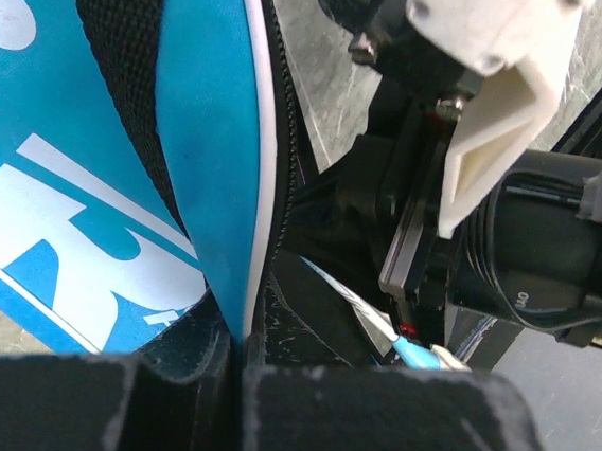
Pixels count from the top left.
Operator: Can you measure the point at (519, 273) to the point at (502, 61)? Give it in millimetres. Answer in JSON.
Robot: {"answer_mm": 79}
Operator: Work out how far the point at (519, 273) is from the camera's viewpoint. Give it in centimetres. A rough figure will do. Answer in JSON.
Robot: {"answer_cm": 14}
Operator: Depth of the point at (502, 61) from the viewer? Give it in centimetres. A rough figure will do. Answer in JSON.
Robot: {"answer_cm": 8}
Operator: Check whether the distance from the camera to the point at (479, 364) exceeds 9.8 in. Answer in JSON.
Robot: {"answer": true}
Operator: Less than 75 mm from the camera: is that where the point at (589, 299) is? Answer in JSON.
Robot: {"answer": false}
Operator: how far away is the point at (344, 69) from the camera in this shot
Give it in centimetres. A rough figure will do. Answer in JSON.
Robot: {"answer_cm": 29}
